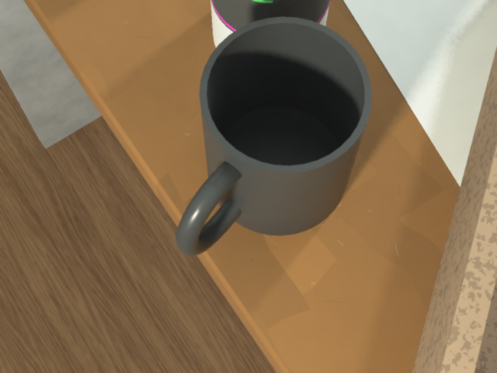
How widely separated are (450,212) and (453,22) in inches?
4.29

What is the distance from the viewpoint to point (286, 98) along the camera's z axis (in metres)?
0.441

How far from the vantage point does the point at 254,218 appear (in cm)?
41.2

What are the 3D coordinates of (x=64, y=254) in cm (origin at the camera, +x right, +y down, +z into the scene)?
(-28.7, 10.6, 135.9)

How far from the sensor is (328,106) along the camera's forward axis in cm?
42.6

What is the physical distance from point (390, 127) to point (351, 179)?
0.036 metres

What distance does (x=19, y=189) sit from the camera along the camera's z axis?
1396 millimetres

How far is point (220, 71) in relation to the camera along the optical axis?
1.254 feet

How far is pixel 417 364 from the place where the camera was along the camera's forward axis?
39.9 centimetres

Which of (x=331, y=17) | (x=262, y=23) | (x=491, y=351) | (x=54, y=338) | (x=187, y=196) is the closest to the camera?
(x=262, y=23)

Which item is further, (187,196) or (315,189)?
(187,196)

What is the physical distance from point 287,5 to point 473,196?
4.69 inches

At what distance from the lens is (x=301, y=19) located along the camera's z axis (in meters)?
0.373

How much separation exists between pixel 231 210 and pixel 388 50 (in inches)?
5.19

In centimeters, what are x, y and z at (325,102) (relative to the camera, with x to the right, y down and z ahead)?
(3.8, -4.1, 42.6)

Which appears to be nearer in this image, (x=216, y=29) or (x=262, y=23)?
(x=262, y=23)

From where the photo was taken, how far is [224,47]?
0.369 metres

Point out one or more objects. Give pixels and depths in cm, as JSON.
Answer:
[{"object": "mug", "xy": [279, 120], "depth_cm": 44.8}]
